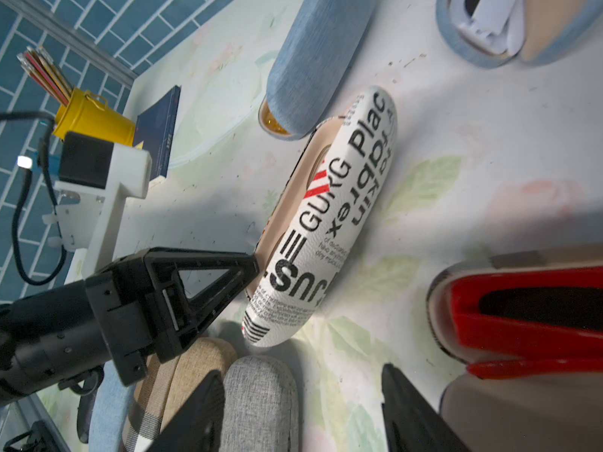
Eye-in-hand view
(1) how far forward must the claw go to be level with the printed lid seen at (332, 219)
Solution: around 6.8 cm
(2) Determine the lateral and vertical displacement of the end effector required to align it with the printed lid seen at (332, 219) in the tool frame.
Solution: right by 1.7 cm; up by 3.1 cm
